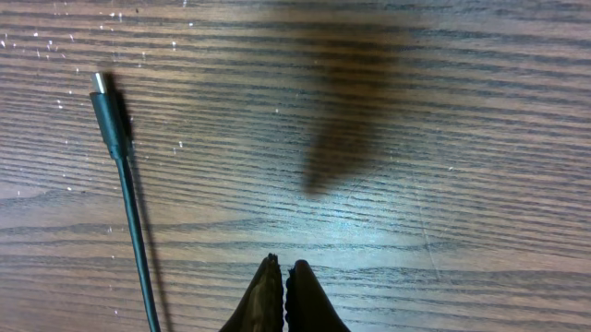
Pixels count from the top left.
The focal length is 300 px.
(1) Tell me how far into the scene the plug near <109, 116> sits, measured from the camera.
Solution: The depth is 11.3 cm.
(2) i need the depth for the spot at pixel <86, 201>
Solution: Approximately 14.3 cm.
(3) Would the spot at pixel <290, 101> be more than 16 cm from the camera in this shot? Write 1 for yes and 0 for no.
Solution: 0
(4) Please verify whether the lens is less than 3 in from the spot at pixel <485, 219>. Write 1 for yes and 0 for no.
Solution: 0
